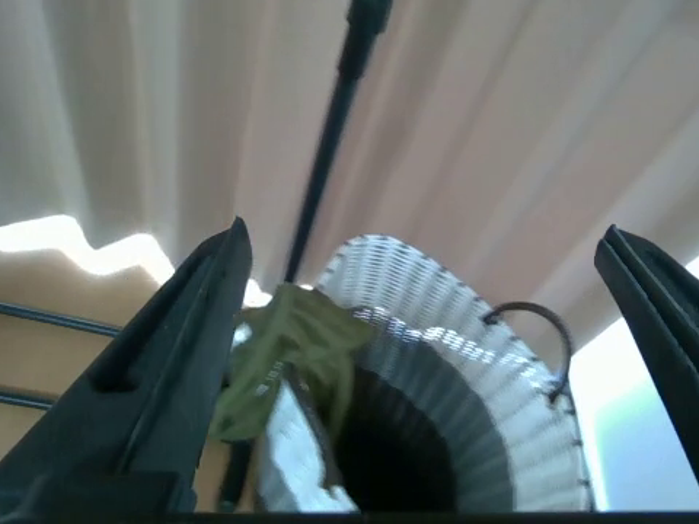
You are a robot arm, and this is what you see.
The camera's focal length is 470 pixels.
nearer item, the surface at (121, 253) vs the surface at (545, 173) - the surface at (545, 173)
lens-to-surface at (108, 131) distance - 81.2 centimetres
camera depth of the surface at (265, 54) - 70.4 centimetres
